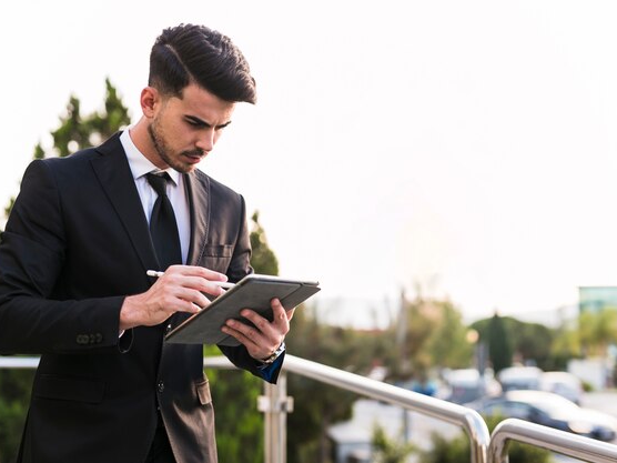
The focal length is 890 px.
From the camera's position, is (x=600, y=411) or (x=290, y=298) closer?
(x=290, y=298)

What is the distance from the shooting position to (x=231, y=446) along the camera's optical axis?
5426 millimetres

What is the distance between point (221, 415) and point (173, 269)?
447 cm

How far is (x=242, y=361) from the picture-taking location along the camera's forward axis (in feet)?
6.03

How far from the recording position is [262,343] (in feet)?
5.43

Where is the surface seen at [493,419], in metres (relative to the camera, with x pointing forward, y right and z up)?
(22.91, 4.78, -4.85)

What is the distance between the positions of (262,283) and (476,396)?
5721 centimetres

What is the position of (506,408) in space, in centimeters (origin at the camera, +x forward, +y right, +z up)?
(4233, 946, -843)

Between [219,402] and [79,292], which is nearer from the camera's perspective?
[79,292]

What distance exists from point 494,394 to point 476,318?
19.5 ft

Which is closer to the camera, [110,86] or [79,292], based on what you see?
[79,292]

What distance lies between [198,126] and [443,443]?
900 inches

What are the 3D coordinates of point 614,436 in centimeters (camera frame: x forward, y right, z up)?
(4181, 1444, -969)

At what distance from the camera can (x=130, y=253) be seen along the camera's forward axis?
164cm

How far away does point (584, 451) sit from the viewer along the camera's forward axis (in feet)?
5.18

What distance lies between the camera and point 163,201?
1732 mm

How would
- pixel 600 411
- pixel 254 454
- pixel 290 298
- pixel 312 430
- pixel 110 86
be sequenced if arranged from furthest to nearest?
pixel 600 411, pixel 312 430, pixel 110 86, pixel 254 454, pixel 290 298

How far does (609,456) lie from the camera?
1516 millimetres

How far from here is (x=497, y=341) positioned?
59797 mm

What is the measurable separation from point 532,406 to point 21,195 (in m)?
42.6

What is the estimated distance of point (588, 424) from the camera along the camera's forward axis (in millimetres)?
41075

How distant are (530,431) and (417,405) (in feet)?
1.44

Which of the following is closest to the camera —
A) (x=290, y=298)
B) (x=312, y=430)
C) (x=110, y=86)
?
(x=290, y=298)
